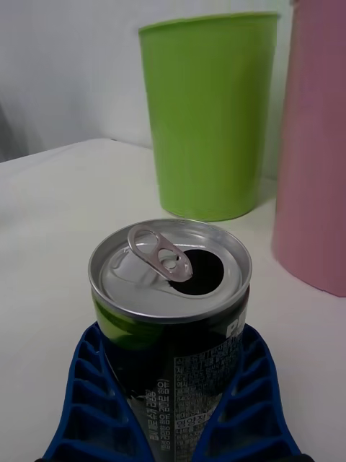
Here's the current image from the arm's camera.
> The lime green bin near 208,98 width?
approximately 0.141 meters
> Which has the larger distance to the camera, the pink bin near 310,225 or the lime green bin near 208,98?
the lime green bin
